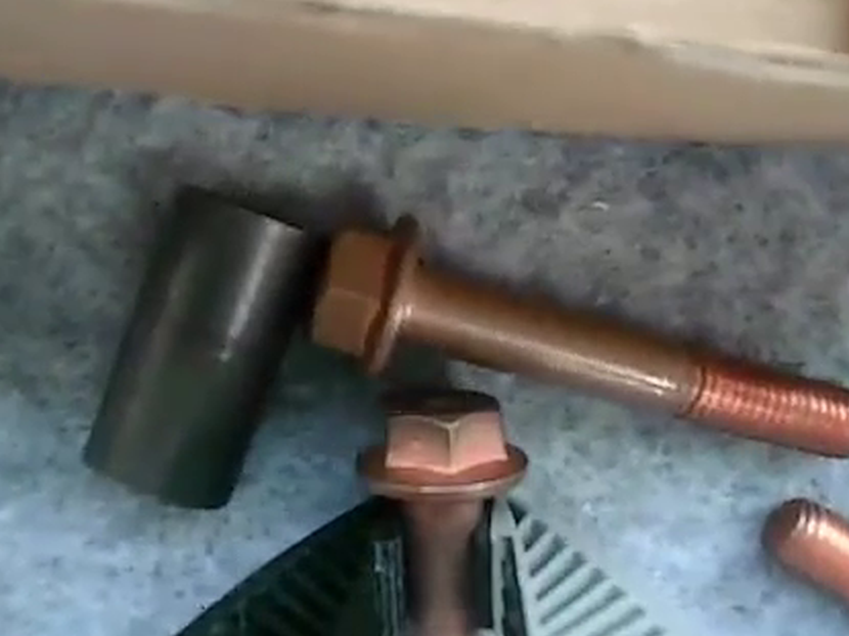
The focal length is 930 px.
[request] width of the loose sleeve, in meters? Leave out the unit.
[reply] 0.016
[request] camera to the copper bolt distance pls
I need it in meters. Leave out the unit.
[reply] 0.100
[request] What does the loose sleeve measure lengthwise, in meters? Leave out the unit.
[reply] 0.033
